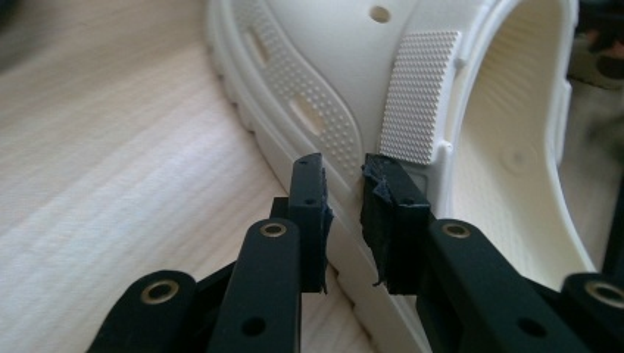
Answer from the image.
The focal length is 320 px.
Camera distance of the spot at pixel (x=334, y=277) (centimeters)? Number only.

14.1

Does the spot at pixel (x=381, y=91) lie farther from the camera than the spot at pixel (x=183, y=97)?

No

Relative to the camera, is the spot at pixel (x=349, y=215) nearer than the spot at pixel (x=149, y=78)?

Yes

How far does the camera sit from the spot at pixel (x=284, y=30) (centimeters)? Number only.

11.0

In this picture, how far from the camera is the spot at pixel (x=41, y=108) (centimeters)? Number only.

12.1

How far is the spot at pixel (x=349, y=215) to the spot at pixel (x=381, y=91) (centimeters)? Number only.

4.1

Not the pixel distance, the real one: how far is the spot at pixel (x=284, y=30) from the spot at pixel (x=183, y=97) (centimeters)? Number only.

6.1

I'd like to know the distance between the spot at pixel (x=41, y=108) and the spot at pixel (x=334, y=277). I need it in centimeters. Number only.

13.5

